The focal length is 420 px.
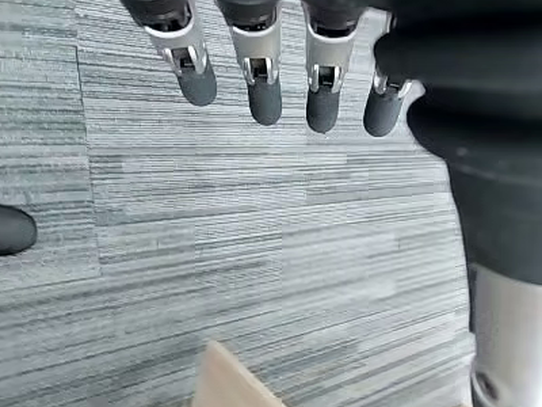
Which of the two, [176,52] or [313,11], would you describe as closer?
[313,11]

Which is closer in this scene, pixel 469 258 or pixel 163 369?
pixel 469 258

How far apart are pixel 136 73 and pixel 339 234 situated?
0.442 metres

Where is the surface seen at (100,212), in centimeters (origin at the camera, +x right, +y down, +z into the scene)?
(-23.5, 1.3, 60.6)

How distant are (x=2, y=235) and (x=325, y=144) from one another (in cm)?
51.3

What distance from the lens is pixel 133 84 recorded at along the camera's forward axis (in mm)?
614

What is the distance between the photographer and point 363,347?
0.865m

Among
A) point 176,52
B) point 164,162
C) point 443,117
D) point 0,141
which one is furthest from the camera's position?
point 164,162

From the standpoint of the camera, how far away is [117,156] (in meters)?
0.610

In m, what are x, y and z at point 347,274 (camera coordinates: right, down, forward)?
(0.152, 0.141, 0.826)

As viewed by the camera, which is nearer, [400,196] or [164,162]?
[164,162]

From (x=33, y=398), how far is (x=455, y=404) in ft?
3.072

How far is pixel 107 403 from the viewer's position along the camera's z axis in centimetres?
63.2

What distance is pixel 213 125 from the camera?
673 millimetres

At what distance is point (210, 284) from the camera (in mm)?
694

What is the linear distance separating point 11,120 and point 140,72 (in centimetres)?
17.2

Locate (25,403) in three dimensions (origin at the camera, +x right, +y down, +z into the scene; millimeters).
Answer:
(-330, 270, 580)

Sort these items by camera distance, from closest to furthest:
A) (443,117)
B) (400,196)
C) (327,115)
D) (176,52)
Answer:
1. (443,117)
2. (176,52)
3. (327,115)
4. (400,196)

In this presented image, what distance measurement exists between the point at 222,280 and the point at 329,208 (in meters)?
0.242

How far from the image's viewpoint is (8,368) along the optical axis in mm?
568

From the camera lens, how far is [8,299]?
563 millimetres

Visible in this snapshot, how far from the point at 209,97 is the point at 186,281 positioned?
0.528 metres

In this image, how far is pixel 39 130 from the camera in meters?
0.566
